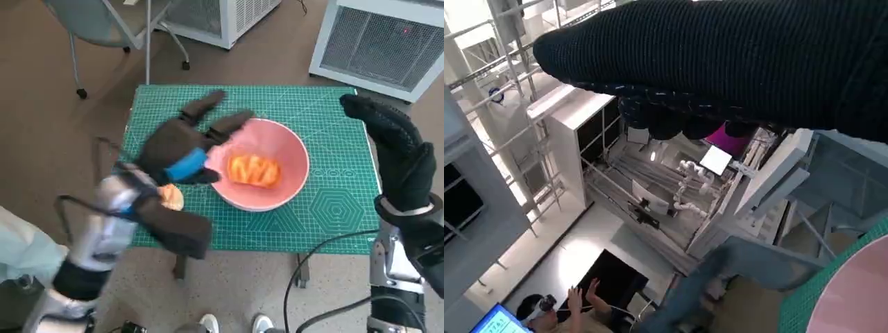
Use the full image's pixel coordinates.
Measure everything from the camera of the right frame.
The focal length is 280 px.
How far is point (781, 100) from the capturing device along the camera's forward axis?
0.064 meters

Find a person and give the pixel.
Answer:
(548, 308)

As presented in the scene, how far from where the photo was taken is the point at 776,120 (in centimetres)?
6.8

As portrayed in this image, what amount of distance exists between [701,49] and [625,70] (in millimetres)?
21

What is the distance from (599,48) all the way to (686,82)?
0.084 ft

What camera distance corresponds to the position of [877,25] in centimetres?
5.2

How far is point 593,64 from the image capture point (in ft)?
0.253

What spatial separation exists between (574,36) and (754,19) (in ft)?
0.159

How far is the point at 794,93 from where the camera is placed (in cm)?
6.2

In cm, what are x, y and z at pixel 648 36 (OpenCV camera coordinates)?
(-0.4, -3.2, 6.9)

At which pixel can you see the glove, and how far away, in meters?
(721,63), 0.065 meters

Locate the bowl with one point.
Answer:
[863,301]

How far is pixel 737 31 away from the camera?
2.46 inches

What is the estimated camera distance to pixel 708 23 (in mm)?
65

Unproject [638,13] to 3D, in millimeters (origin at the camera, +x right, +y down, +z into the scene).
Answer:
(-7, -39, 71)

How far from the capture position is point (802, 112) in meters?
0.063

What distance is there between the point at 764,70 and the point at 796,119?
1.4cm
